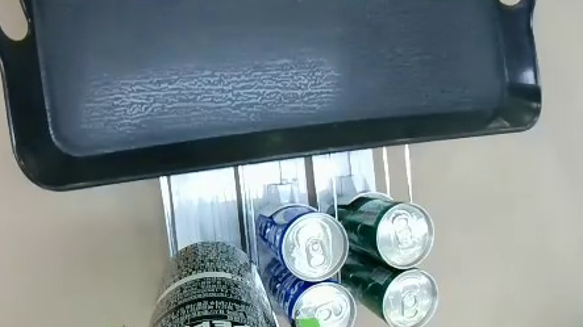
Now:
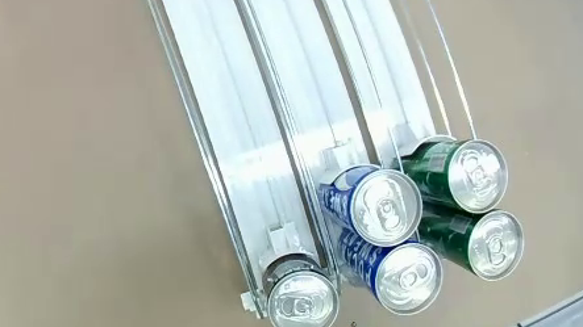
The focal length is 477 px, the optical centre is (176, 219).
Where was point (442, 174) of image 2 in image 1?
[373, 227]
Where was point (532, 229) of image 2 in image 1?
[449, 294]
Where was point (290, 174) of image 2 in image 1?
[233, 200]
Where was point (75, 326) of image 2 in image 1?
[8, 307]
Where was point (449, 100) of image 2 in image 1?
[394, 163]
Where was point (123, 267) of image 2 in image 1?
[62, 256]
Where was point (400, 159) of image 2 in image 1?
[337, 207]
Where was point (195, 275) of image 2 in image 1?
[128, 276]
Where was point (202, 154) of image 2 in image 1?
hidden
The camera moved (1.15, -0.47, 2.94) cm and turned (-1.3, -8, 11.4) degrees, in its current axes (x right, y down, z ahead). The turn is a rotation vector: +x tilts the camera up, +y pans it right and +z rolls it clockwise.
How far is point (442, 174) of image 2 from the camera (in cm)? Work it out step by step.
Same point in image 1: (373, 227)
Lens distortion: too large to triangulate
Estimated depth: about 29.7 cm
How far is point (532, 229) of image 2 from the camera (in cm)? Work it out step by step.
Same point in image 1: (449, 294)
Lens distortion: too large to triangulate
Estimated depth: about 41.8 cm
